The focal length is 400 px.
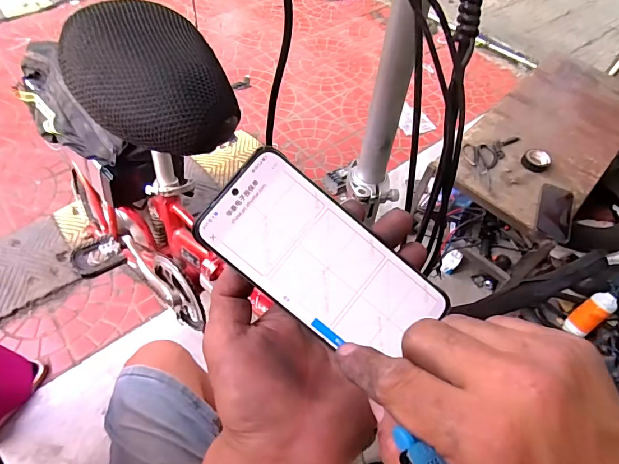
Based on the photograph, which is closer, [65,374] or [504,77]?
[65,374]

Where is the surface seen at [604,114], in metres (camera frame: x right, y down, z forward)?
(0.909, -0.362, 1.231)

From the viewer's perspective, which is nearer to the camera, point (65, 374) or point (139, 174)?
point (139, 174)

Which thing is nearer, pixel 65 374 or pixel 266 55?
pixel 65 374

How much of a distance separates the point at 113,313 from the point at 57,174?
2.163 feet

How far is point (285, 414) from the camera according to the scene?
214 millimetres

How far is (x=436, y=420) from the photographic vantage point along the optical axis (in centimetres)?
15.7

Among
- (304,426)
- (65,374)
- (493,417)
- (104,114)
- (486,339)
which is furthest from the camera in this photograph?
(65,374)

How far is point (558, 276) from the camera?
0.356m

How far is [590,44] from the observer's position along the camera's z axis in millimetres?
2123

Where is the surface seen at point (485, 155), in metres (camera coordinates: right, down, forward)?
(0.470, -0.204, 1.064)

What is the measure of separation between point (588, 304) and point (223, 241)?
126.2cm

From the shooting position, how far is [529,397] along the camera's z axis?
0.149 meters

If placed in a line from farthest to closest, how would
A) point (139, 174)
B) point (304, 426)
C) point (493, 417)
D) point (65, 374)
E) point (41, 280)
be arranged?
point (41, 280), point (65, 374), point (139, 174), point (304, 426), point (493, 417)

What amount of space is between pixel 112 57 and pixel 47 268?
0.865m

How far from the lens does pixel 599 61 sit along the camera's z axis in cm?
189.6

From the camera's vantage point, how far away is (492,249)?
4.406ft

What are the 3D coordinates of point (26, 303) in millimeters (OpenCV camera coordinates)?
(-804, 203, 1135)

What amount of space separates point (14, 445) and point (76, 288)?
0.415 m

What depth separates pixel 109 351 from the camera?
105.5 cm

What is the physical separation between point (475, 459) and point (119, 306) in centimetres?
117.0

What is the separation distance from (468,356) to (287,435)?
0.104m

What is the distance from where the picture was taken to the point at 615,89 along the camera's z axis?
51.75 inches
